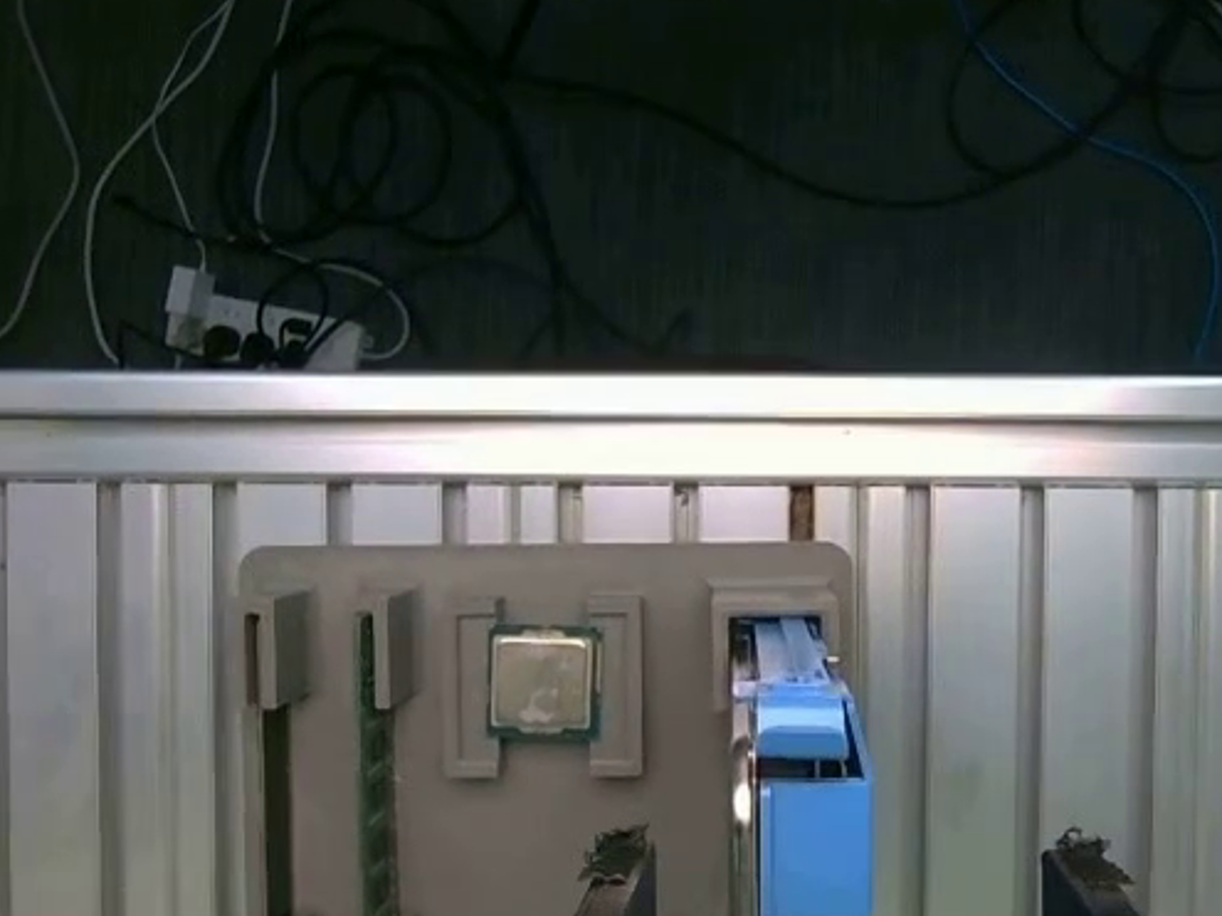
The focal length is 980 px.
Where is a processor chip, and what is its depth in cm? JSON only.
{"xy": [544, 682], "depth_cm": 31.5}
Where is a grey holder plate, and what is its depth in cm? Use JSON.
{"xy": [675, 603], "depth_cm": 32.8}
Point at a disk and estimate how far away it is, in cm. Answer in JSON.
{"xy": [806, 811], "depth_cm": 17.8}
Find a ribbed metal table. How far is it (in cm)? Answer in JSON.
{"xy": [1193, 675], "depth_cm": 33.8}
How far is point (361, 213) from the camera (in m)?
1.138
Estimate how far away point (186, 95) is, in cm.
114.4
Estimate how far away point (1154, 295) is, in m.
1.147
